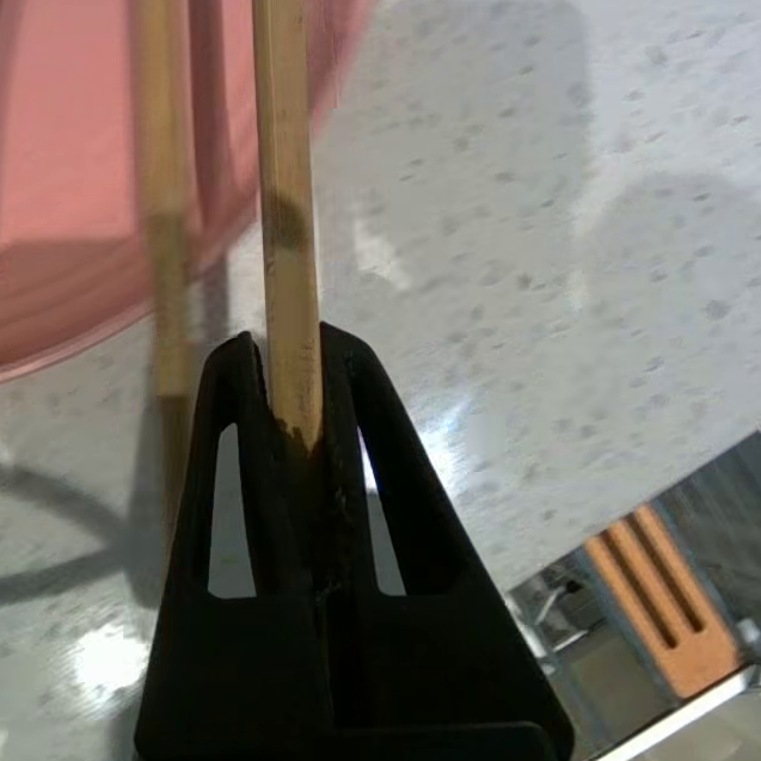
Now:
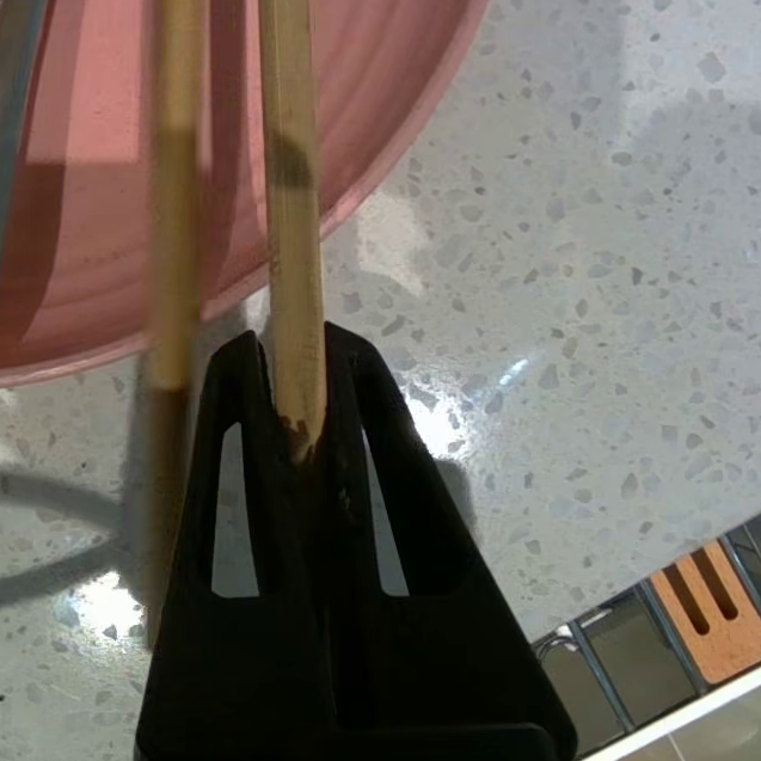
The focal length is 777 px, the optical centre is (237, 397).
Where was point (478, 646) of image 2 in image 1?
on the gripper
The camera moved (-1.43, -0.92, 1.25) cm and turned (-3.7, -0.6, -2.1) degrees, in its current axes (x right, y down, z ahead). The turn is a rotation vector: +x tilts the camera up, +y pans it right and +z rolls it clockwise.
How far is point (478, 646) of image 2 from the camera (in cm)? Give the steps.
Match in image 1: it moves with the camera, so can't triangulate
Depth by eye ≈ 7.6 cm
